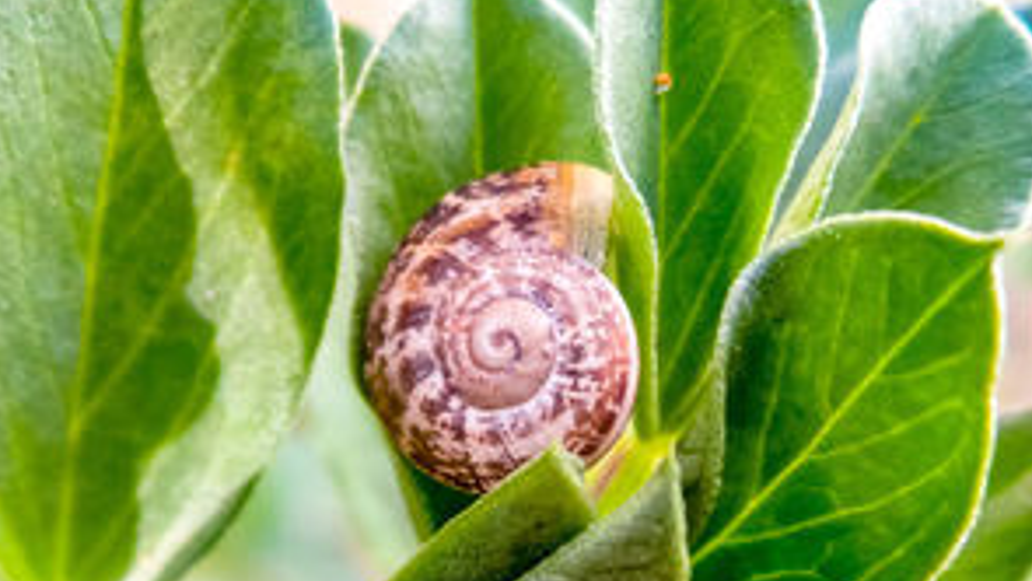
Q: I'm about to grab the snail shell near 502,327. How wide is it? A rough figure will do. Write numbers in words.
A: Two centimetres
